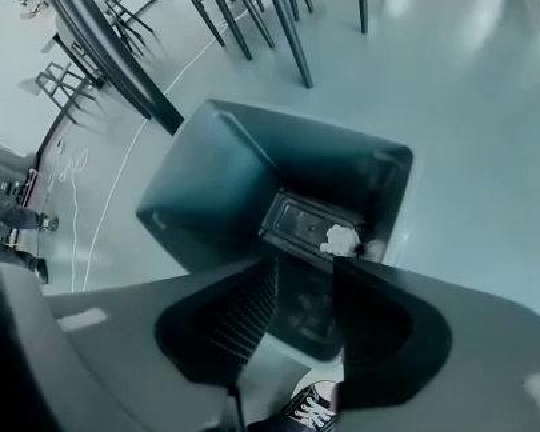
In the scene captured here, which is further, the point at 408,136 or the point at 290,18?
the point at 408,136

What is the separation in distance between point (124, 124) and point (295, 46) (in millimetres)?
1038

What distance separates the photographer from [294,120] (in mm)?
185

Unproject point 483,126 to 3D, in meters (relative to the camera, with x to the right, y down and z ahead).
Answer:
(0.519, -0.191, 0.293)

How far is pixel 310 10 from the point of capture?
1.970ft

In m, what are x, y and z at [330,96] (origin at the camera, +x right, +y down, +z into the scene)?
(0.163, -0.335, 0.487)

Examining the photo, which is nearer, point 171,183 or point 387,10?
point 171,183

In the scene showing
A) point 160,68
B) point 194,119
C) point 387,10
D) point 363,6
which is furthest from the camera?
point 160,68

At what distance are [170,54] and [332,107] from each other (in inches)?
49.61

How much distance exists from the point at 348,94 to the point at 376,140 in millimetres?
433

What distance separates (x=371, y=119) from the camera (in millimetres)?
427

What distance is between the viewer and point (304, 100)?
1.707ft

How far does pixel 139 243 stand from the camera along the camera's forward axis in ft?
2.26

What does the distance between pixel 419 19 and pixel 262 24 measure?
0.62 meters

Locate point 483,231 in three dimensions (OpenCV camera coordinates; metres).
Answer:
(0.429, 0.062, 0.288)

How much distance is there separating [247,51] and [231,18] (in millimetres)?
142

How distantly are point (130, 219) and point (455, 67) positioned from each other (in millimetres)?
1226

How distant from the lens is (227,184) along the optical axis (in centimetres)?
33.7

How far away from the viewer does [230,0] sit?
971mm

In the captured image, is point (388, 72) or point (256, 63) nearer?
point (388, 72)

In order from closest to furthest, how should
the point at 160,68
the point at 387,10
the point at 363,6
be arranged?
the point at 363,6
the point at 387,10
the point at 160,68

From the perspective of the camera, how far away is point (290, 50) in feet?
1.94

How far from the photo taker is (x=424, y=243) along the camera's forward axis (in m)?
0.34
